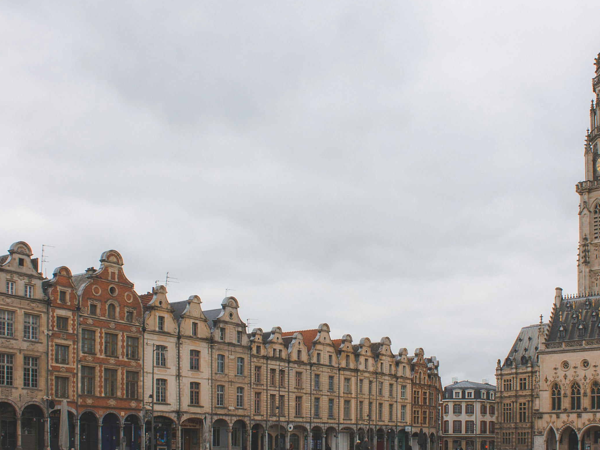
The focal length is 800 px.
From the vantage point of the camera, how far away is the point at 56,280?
177ft

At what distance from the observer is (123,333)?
57769 millimetres

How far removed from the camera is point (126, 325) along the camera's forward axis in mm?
58080

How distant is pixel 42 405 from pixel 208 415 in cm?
1492

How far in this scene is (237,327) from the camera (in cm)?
6717

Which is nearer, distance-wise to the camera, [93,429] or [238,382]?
[93,429]

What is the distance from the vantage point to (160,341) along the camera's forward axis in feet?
198

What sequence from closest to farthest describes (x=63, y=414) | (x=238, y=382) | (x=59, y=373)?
(x=63, y=414), (x=59, y=373), (x=238, y=382)

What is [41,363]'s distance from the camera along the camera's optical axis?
52.4 metres

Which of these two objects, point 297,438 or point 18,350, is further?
point 297,438

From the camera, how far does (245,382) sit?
66.8 meters

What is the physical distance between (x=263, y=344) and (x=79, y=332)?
18.9 meters

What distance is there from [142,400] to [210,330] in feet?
30.7

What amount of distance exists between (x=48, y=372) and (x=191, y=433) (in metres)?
14.3

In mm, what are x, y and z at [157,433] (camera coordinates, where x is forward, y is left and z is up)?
(60013, 10642, -15583)

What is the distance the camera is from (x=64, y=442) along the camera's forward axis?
145 feet

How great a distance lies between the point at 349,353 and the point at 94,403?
30.6m

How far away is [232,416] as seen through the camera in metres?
64.7

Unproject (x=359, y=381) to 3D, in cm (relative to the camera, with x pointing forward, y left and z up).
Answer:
(7902, -593, -1556)

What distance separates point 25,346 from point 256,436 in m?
24.1

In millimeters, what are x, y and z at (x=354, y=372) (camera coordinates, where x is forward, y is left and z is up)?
(78626, -5412, -14617)

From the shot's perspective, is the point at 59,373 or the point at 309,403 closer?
the point at 59,373

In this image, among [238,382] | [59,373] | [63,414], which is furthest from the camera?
[238,382]
